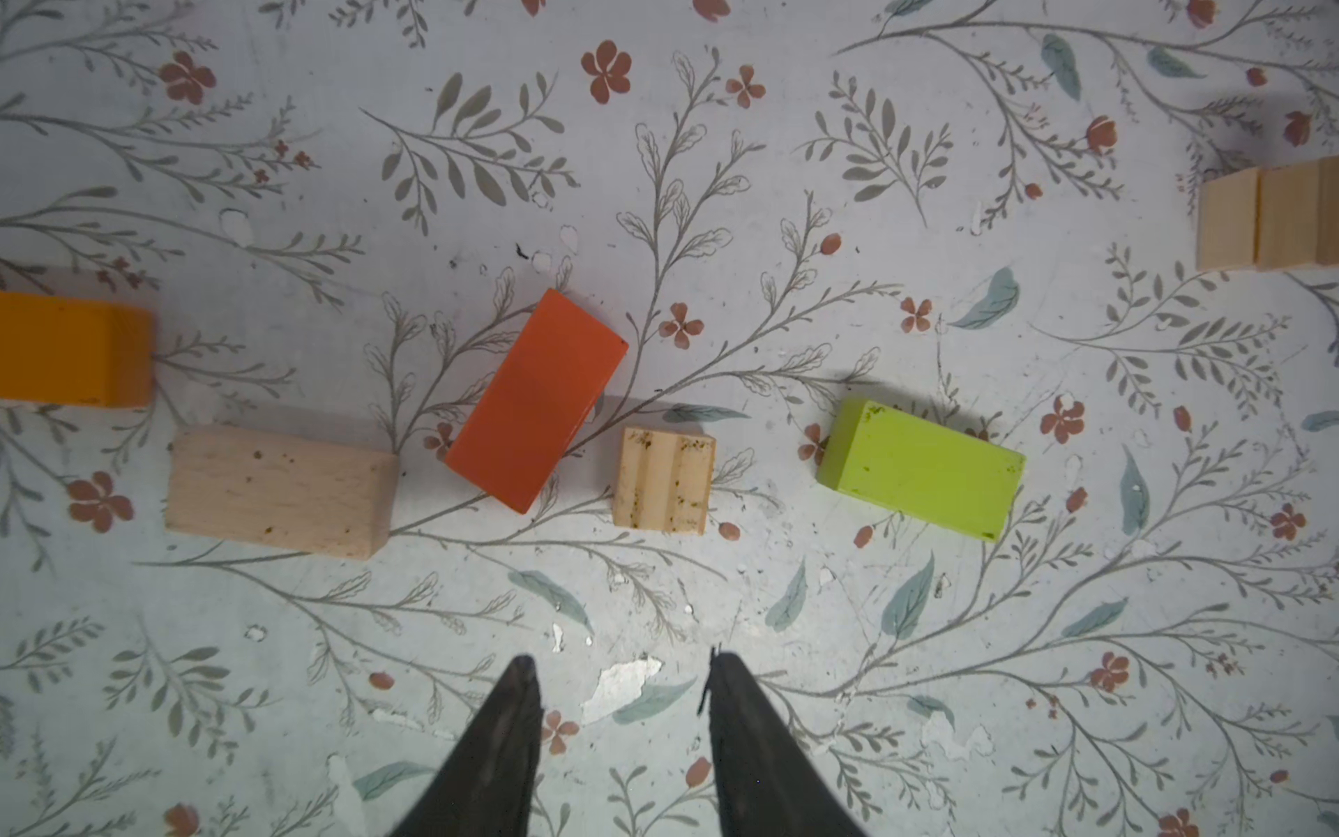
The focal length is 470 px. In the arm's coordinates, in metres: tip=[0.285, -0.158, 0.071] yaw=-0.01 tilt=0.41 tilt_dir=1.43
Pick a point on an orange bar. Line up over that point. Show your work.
Orange bar: at (560, 364)
Going straight down, the gripper lands at: (616, 555)
Gap right in the picture ~ -0.018 m
Gap up in the picture ~ 0.062 m
Picture right, in the arm's axes = (cos(yaw), sin(yaw)) = (cos(-0.01), sin(-0.01)) = (1.000, -0.010)
Picture up, in the arm's axes = (-sin(yaw), cos(yaw)) = (0.010, 1.000)
Move = gap right * picture right + gap up * picture up = -0.018 * (1.000, -0.010) + 0.062 * (0.010, 1.000) = (-0.017, 0.062) m
New position = tip + move = (0.285, -0.158) + (-0.017, 0.062) = (0.268, -0.096) m
Length of the move = sqrt((-0.017)**2 + 0.062**2) = 0.064 m
Lined up already (within 0.02 m)? 0.064 >= 0.02, so no
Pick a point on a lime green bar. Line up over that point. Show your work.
Lime green bar: at (904, 463)
Going straight down, the gripper lands at: (616, 555)
Gap right in the picture ~ 0.094 m
Gap up in the picture ~ 0.032 m
Picture right, in the arm's axes = (cos(yaw), sin(yaw)) = (cos(-0.01), sin(-0.01)) = (1.000, -0.010)
Picture up, in the arm's axes = (-sin(yaw), cos(yaw)) = (0.010, 1.000)
Move = gap right * picture right + gap up * picture up = 0.094 * (1.000, -0.010) + 0.032 * (0.010, 1.000) = (0.094, 0.031) m
New position = tip + move = (0.285, -0.158) + (0.094, 0.031) = (0.379, -0.127) m
Length of the move = sqrt(0.094**2 + 0.031**2) = 0.099 m
Lined up already (within 0.02 m)? 0.099 >= 0.02, so no
